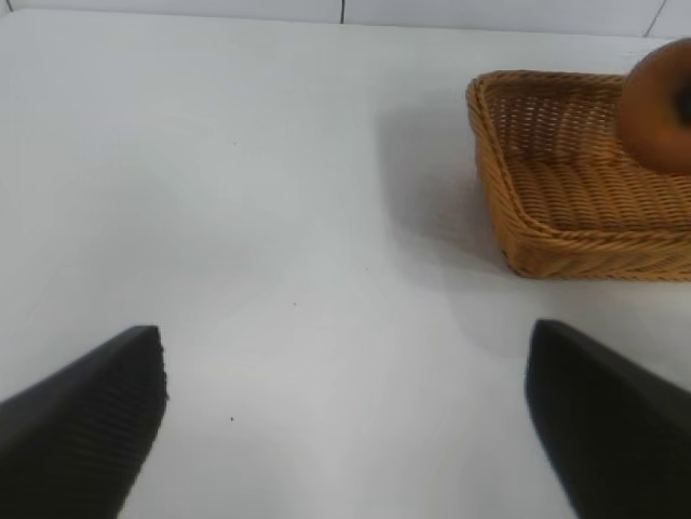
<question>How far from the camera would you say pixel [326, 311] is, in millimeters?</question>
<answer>425</answer>
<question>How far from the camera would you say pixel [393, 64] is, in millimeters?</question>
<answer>632</answer>
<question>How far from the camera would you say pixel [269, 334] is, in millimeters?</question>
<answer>409</answer>
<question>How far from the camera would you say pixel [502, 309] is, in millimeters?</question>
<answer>438</answer>
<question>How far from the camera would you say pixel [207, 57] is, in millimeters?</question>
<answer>612</answer>
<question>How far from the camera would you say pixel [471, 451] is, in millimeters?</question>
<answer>367</answer>
